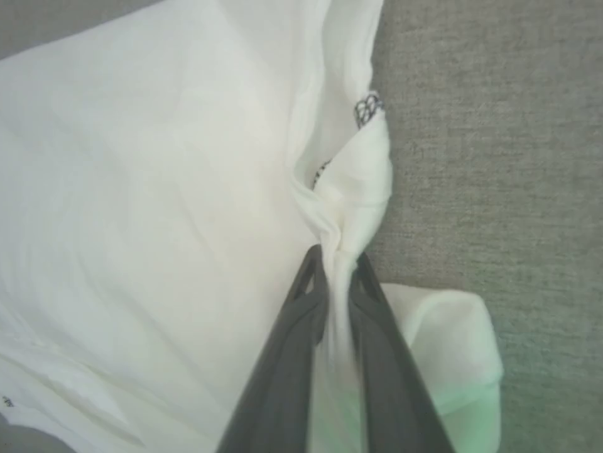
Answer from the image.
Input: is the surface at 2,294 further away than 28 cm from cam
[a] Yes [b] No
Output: b
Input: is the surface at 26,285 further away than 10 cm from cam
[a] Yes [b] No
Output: a
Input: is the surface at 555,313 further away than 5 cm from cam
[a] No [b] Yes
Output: b
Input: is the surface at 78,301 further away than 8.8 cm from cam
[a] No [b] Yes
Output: b
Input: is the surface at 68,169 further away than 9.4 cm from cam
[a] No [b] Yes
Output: b
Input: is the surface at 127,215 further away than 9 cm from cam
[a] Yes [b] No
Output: a
